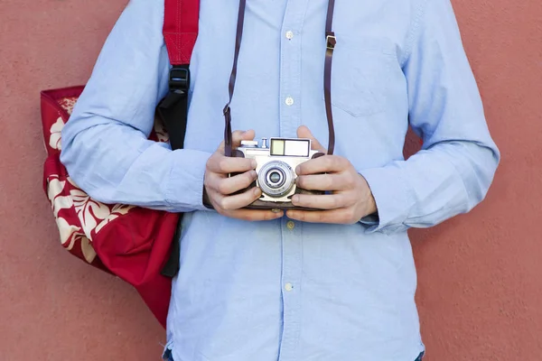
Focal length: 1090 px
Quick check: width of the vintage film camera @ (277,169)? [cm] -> Best guess: 11.4 cm.
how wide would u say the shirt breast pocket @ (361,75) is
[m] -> roughly 0.112 m
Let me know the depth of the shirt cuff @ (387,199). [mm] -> It's 1470 mm away.
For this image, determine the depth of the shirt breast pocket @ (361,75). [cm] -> About 154.2 cm.
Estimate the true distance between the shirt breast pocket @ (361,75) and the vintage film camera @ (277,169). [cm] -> roughly 25.3 cm
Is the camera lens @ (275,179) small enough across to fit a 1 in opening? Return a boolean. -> false
